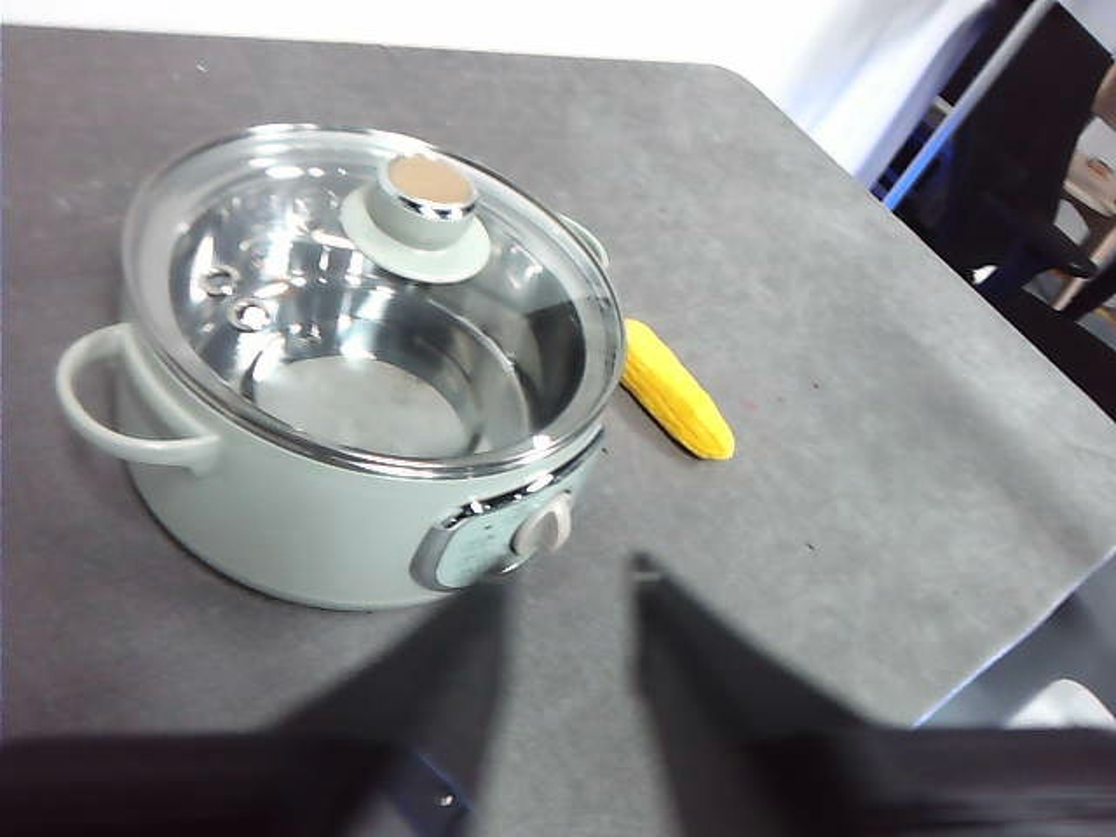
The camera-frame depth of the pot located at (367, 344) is 19.2 inches.
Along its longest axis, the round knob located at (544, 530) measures 1.4 inches.
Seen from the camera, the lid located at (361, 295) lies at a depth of 18.5 inches.
